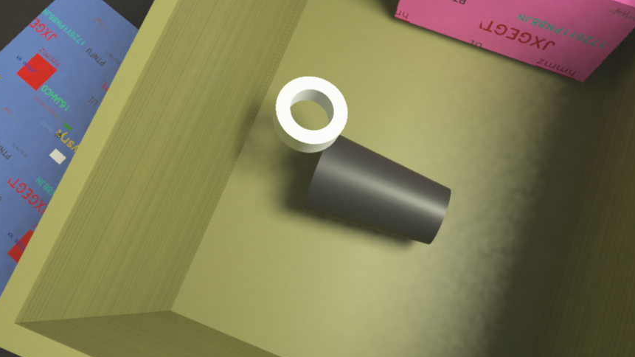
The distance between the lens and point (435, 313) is 409 mm.
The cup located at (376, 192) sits 370 mm from the camera.
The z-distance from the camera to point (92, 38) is 435 mm.
